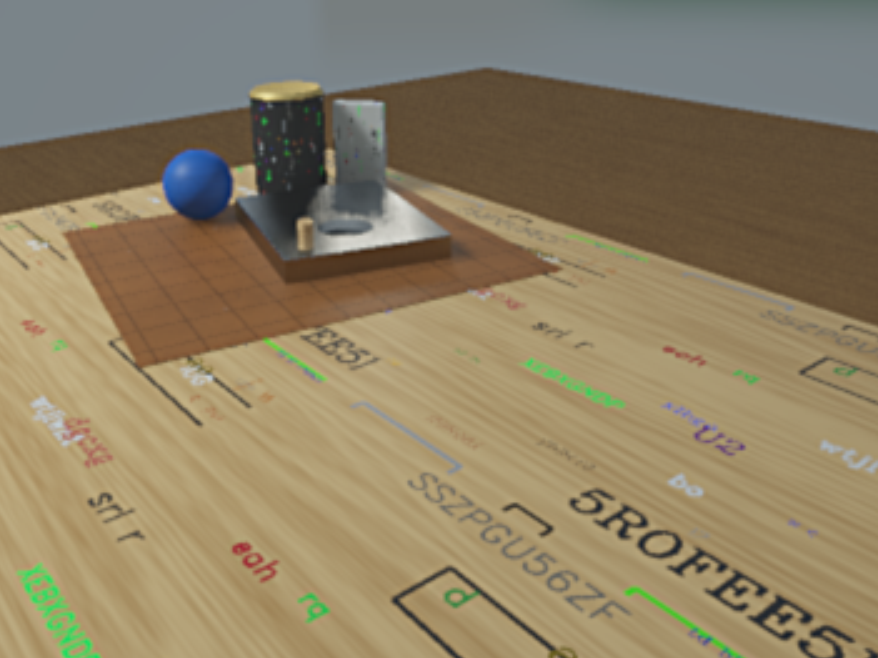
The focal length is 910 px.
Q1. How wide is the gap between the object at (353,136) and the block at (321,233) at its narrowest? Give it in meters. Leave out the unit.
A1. 0.023

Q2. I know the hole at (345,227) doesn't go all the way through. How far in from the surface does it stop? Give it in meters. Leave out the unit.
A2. 0.009

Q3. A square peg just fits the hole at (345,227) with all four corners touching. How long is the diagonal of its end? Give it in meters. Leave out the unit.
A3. 0.048

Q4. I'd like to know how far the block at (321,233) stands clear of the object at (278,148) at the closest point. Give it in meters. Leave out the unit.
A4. 0.019

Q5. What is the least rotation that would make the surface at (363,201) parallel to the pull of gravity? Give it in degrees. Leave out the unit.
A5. 90

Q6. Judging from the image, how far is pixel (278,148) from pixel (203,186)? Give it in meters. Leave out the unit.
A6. 0.096

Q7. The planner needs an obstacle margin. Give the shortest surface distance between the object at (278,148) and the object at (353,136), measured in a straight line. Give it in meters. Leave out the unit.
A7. 0.009

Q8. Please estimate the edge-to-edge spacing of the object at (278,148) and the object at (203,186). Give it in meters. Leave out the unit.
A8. 0.041

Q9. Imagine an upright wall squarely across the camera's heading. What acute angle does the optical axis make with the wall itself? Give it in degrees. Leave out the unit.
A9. 64

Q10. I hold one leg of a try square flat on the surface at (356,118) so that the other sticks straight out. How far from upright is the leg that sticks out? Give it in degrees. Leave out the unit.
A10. 90

